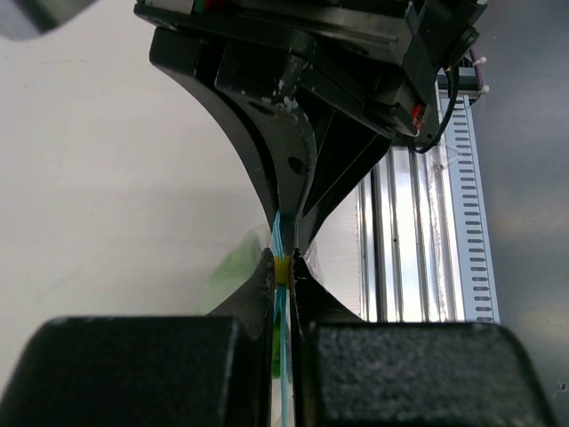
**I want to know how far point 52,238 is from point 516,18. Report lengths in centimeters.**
About 69.2 centimeters apart.

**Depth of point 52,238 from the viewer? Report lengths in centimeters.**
About 40.8 centimeters.

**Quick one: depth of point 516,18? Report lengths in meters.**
The depth is 0.489 meters.

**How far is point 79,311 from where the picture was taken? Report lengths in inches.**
The depth is 15.1 inches.

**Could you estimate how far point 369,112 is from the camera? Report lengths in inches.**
I'd estimate 4.6 inches.

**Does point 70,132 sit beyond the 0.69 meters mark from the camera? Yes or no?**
no

